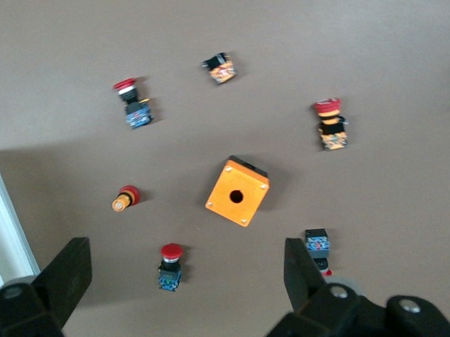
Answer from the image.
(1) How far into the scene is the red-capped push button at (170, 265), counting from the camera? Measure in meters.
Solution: 0.585
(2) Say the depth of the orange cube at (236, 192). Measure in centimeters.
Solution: 50.9
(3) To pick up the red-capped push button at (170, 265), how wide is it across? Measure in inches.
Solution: 1.5
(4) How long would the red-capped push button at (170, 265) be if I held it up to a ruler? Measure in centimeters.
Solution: 8.3
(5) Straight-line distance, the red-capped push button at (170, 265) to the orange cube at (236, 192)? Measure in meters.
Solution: 0.197
